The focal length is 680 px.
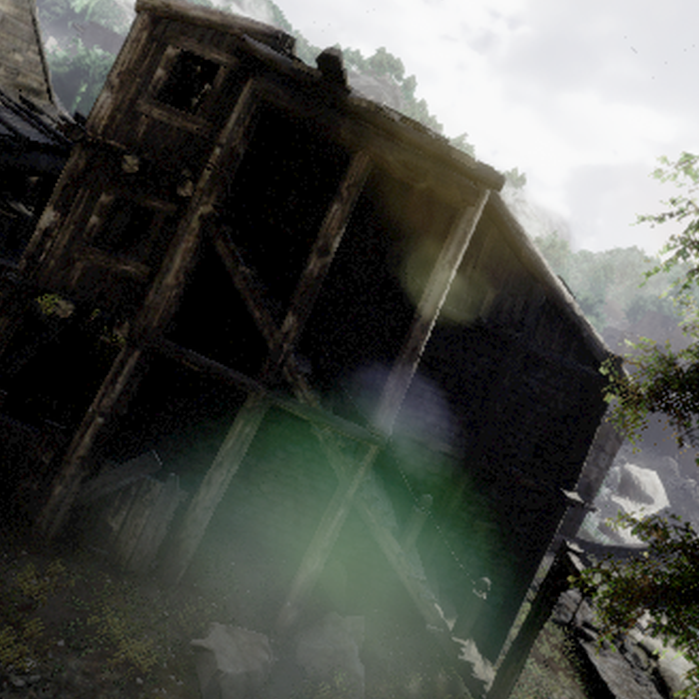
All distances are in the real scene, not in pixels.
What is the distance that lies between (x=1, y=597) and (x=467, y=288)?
10.4m

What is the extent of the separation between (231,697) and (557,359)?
9491mm

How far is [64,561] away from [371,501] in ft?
18.4

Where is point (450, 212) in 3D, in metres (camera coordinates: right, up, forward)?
(2.30, 3.04, 14.90)

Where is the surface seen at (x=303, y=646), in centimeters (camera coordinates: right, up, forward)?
(-80, -570, 1333)

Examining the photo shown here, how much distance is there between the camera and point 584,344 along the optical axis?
50.3ft

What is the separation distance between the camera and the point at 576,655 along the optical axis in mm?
19961

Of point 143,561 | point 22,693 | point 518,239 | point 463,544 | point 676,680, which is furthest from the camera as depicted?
point 676,680

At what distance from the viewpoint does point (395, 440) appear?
15532mm

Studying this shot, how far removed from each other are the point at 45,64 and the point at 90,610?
49.4ft

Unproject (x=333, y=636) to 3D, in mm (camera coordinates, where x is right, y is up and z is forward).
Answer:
(-241, -5664, 13664)

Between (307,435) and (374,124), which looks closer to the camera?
(374,124)

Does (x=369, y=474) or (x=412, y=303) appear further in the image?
(x=412, y=303)

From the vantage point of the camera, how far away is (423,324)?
1297 cm

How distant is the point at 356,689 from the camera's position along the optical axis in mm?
12574

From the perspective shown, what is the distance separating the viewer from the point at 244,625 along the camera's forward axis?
1330cm

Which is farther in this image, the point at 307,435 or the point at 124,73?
the point at 307,435

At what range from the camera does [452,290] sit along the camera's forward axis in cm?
1518

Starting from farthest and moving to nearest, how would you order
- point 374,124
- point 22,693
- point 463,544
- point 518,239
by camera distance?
1. point 463,544
2. point 518,239
3. point 374,124
4. point 22,693

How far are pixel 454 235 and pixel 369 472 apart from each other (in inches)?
197

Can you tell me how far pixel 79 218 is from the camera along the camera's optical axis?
12.7 metres

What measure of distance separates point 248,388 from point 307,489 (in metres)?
3.68

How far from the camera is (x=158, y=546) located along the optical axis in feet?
43.6
